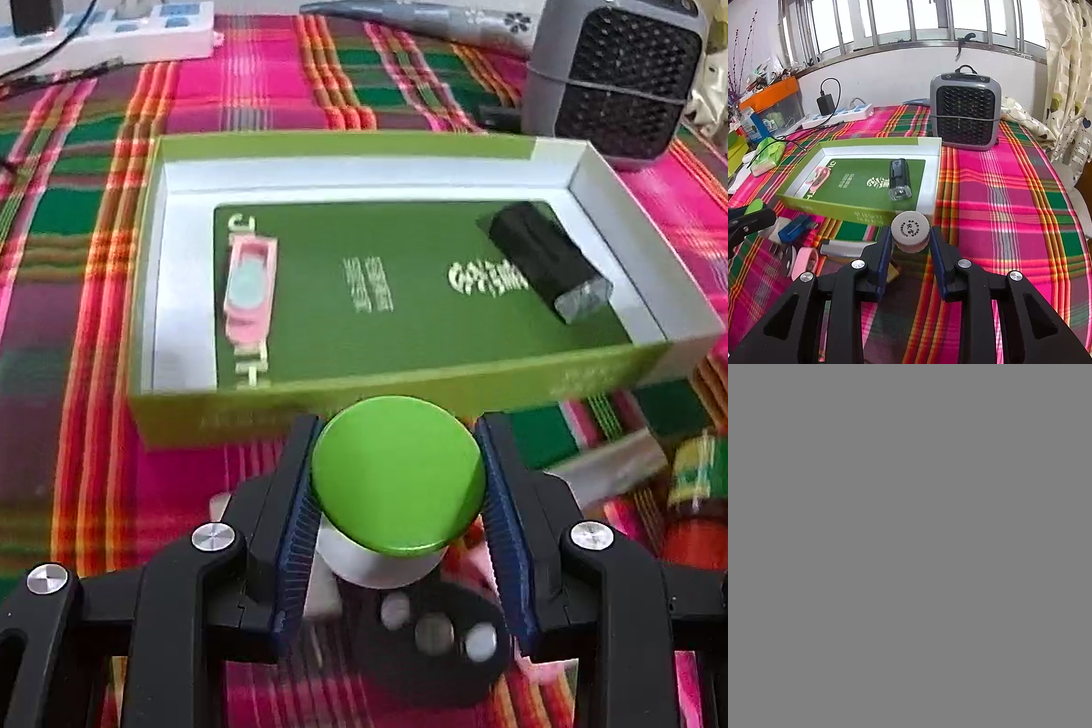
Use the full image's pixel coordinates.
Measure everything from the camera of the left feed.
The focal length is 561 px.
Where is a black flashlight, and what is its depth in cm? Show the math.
Position in the image: (546, 263)
Opposite edges: (524, 278), (571, 239)
Apparent size = √((571 − 524)² + (278 − 239)²) = 61 px
Real size ≈ 2.9 cm
Depth = focal length × real size ÷ apparent size = 561 × 2.9 ÷ 61 = 26.7 cm
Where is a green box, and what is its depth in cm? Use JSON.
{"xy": [632, 372], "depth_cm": 21.7}
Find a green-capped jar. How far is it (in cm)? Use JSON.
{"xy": [398, 490], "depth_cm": 9.7}
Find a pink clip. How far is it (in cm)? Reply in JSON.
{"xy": [248, 290], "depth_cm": 20.5}
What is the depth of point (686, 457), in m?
0.18
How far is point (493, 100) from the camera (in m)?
0.41
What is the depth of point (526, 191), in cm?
31.9
